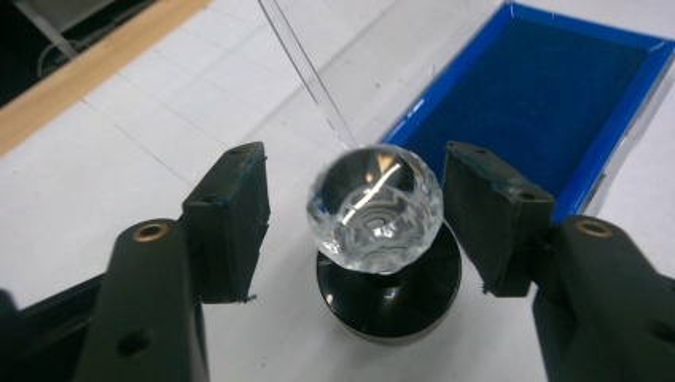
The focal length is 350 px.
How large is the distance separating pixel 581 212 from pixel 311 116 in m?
0.140

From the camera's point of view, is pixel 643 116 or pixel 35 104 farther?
pixel 35 104

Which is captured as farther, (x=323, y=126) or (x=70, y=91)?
(x=70, y=91)

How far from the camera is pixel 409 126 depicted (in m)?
0.164

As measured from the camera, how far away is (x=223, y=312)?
150 millimetres

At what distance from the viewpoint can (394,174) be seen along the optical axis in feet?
0.252

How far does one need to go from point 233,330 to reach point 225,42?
0.207 meters

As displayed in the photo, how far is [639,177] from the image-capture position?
149 mm

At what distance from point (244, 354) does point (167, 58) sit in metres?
0.224

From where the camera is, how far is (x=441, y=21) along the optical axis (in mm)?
226

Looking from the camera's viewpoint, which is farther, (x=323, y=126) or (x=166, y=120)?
(x=166, y=120)

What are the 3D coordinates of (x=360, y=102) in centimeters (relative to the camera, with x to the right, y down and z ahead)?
(1.3, -5.2, 20.0)

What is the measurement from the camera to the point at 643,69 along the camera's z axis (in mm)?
159

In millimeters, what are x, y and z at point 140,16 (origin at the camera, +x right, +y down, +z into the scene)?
(-193, -171, 336)

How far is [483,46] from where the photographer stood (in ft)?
0.603

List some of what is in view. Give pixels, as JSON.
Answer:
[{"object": "clear faceted stamp", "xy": [374, 209]}]

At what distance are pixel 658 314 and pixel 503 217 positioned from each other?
31 mm

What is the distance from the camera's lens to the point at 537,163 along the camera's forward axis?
0.475 feet
